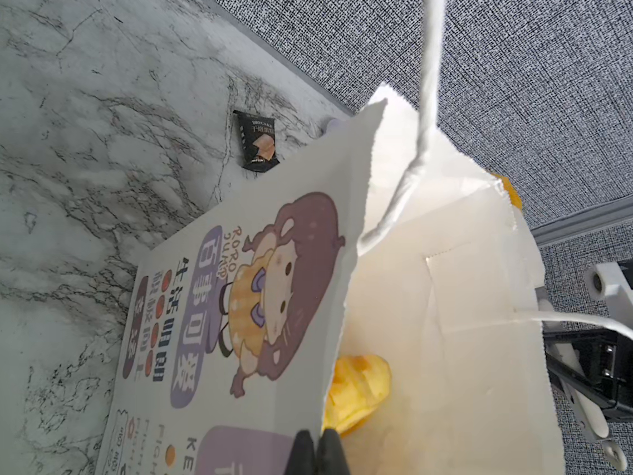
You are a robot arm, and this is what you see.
- depth check: the surface at <341, 252> vs the small black packet seen at <256, 147>, which is farther
= small black packet seen at <256, 147>
- Which of the surface at <286, 372> or the surface at <227, 23> is the shorter distance from the camera?
= surface at <286, 372>
- distance camera the surface at <53, 38>
Answer in inches.
= 13.1
